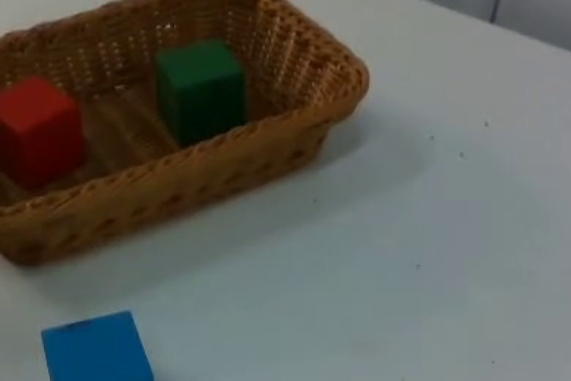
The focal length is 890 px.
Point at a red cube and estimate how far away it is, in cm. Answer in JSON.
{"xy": [32, 123], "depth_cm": 58.3}
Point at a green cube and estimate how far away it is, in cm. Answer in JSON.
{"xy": [201, 76], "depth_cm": 60.9}
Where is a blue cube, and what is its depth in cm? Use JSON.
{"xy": [97, 359], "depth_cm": 45.9}
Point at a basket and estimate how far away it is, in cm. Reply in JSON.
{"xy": [136, 182], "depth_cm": 53.7}
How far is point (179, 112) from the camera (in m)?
0.617
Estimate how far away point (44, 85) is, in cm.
61.2
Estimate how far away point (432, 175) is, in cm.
62.6
